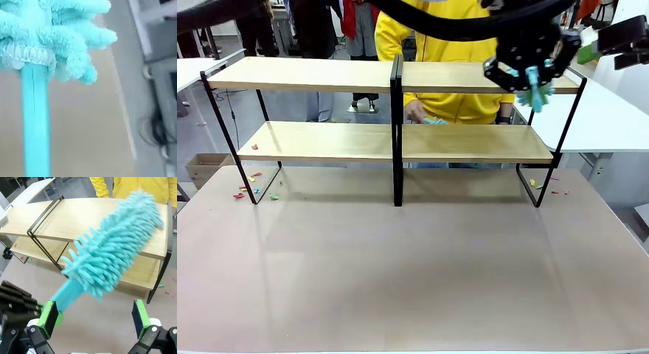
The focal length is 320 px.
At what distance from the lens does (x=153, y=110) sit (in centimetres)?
196.6

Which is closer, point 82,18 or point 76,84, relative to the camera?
point 82,18

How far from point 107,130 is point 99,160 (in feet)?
0.200

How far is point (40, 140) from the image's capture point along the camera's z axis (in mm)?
123

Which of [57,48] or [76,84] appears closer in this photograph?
[57,48]

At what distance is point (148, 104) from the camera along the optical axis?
1.951 metres

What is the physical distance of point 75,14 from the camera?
13.5cm

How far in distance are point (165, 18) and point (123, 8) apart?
0.355 metres

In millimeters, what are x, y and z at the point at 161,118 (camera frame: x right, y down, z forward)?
(456, 175, 1991)

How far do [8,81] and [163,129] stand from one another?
5.078 ft

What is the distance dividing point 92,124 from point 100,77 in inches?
3.68

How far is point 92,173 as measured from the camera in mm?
619

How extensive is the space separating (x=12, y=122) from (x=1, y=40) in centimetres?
42.5

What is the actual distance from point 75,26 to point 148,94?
1.860m

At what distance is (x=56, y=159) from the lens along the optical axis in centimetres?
57.4

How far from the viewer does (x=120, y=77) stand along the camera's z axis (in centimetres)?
184.7

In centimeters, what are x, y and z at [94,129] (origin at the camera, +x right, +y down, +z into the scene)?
(1.3, 7.9, 62.5)

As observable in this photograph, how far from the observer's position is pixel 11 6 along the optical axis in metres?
0.123

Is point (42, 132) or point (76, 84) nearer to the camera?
point (42, 132)

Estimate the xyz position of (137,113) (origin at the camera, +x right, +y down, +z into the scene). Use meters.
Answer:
(0.293, 0.142, 1.898)

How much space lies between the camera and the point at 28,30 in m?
0.122
